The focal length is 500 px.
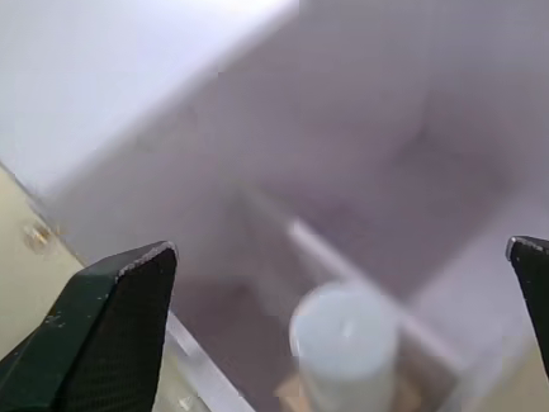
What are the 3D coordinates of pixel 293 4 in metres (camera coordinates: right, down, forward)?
(0.007, -0.068, 0.169)

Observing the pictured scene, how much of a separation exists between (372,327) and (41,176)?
4.21 inches

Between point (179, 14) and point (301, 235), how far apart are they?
0.095m

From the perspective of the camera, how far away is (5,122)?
17.1 cm

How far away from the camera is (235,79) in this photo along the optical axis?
0.528ft

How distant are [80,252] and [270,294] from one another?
9.3 centimetres

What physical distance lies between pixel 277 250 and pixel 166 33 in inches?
3.62

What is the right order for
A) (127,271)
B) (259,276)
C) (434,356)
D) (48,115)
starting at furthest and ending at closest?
(259,276)
(48,115)
(434,356)
(127,271)

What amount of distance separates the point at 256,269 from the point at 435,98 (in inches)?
4.76

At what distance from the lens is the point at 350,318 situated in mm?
111

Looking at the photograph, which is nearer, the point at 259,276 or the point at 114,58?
the point at 114,58

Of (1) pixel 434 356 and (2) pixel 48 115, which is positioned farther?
(2) pixel 48 115

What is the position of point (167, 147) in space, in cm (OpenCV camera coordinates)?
(-3.3, -1.8, 15.6)

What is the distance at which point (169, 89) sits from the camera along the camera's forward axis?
16.2 centimetres

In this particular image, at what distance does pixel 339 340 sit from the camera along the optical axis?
109 mm

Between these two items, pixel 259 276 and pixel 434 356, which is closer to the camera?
pixel 434 356

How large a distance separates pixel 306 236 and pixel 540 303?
98 mm

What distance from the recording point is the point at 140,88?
0.167 metres

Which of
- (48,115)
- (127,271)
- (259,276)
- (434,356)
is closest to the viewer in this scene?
(127,271)

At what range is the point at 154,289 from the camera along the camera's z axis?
0.090 metres

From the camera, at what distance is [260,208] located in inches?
7.52

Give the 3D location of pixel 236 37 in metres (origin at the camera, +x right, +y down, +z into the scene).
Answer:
(-0.013, -0.058, 0.172)

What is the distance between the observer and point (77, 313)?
0.221 ft
